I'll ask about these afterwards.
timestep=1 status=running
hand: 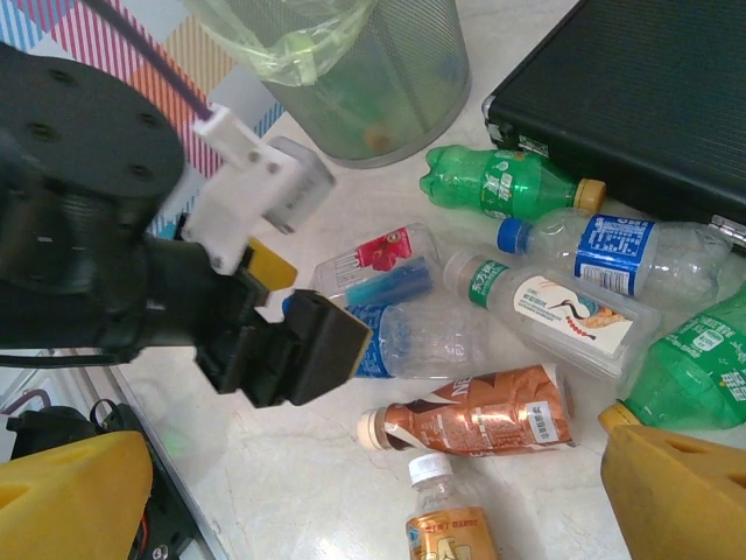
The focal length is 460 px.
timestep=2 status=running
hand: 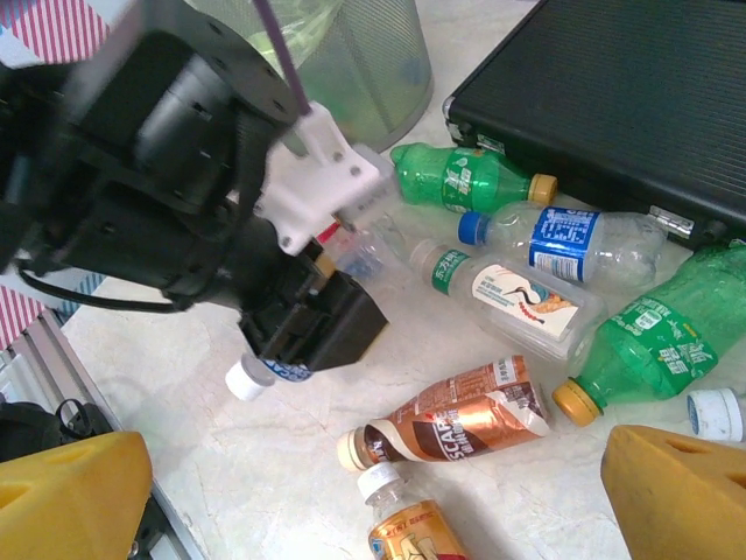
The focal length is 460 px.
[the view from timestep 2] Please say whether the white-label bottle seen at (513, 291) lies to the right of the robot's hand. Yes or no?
yes
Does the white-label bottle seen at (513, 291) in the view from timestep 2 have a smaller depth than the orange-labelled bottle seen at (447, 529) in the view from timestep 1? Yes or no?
no
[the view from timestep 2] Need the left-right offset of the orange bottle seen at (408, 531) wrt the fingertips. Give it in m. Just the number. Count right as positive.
0.024
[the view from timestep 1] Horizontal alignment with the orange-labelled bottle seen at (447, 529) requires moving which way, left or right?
right
